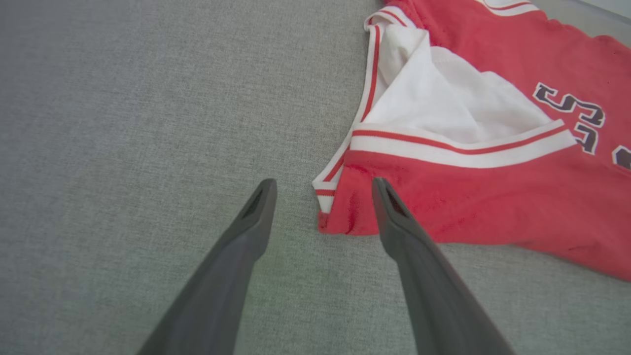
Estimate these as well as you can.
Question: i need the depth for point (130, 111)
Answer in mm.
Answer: 153 millimeters

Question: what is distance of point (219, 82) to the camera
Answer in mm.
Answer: 164 millimeters

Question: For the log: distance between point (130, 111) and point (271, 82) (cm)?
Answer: 9.4 centimeters

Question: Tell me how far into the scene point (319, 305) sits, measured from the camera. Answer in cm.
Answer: 12.9 centimeters

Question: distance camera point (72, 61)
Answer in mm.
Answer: 163 millimeters

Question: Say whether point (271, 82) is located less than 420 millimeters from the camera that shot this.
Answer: Yes

